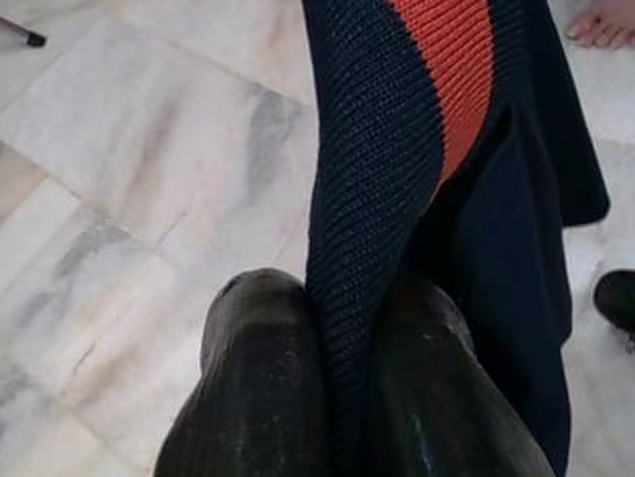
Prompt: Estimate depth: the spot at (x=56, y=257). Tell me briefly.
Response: Roughly 104.1 cm from the viewpoint.

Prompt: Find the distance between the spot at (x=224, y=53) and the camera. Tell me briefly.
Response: About 107.7 cm from the camera.

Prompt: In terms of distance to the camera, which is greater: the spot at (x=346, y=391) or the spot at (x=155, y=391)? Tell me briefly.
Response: The spot at (x=155, y=391) is further.

